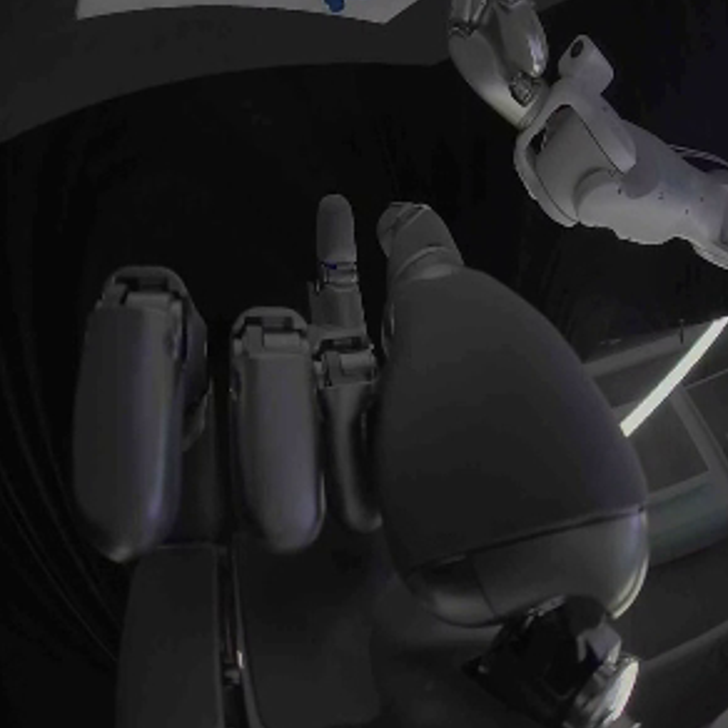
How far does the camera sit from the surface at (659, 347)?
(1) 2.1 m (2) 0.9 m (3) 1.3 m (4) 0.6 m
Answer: 1
